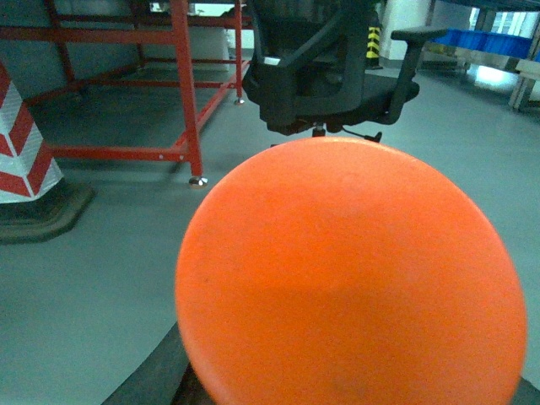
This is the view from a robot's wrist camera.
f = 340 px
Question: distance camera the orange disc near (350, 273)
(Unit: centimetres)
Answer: 6.5

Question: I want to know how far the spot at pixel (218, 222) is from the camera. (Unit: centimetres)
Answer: 7.2

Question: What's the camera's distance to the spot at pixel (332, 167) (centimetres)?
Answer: 7.5

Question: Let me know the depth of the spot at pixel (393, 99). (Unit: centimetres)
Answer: 103.6

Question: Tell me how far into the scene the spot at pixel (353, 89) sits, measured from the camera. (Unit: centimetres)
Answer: 93.6

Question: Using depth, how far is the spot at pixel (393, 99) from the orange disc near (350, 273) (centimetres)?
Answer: 108.8

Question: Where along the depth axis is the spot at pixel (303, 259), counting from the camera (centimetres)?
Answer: 6.7

